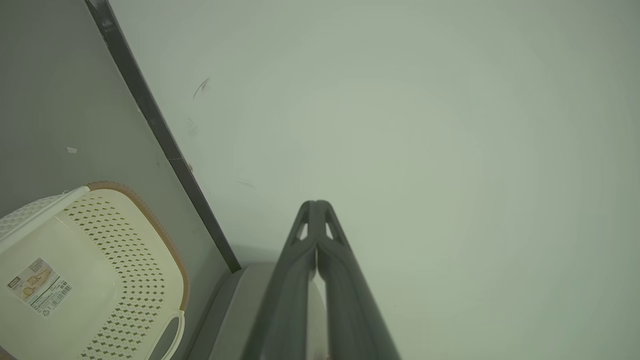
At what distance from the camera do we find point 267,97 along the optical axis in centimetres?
49.9

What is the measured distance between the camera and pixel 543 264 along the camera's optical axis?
610 millimetres

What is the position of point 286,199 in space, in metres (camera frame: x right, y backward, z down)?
(-0.086, -0.666, 0.067)

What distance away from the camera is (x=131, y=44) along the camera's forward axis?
458 millimetres

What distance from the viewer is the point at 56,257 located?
0.35 meters

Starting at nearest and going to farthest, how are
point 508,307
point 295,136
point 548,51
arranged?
1. point 548,51
2. point 295,136
3. point 508,307

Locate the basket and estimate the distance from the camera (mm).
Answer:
(125,279), 443 mm

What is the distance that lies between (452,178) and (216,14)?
0.56 metres

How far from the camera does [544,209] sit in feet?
1.72

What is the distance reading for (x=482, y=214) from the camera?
1.861 feet

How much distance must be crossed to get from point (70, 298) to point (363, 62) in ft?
2.04

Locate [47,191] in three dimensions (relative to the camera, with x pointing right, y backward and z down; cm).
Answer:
(-42.1, -35.6, 2.5)

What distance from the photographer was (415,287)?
75.9 cm

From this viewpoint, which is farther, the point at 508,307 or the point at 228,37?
the point at 508,307

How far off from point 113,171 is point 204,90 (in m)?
0.24

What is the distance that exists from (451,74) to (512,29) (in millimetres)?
100

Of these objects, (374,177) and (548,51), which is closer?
(548,51)

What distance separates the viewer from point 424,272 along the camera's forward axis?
0.71 metres
